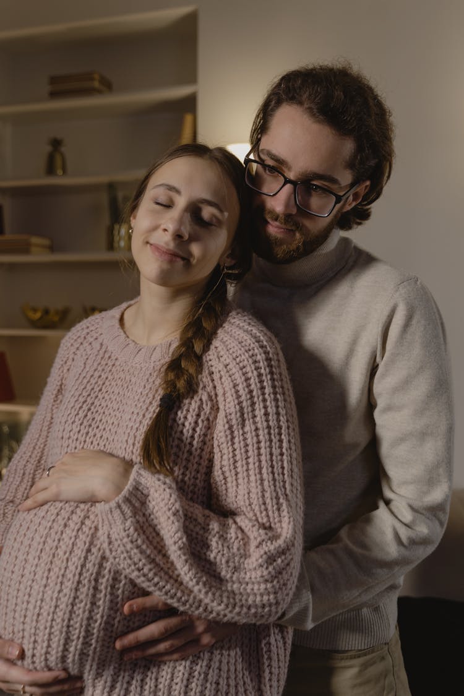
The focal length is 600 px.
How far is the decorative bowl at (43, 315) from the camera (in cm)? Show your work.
Edge pixels: (21, 311), (70, 313)
Physical size ≈ 26.4 cm
Apparent size = √((70 − 21)² + (313 − 311)²) = 49 px
Depth = focal length × physical size ÷ apparent size = 600 × 26.4 ÷ 49 = 323.3 cm
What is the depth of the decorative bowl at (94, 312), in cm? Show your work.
Edge pixels: (82, 310), (105, 310)
Physical size ≈ 12.7 cm
Apparent size = 105 − 82 = 23 px
Depth = focal length × physical size ÷ apparent size = 600 × 12.7 ÷ 23 = 331.3 cm
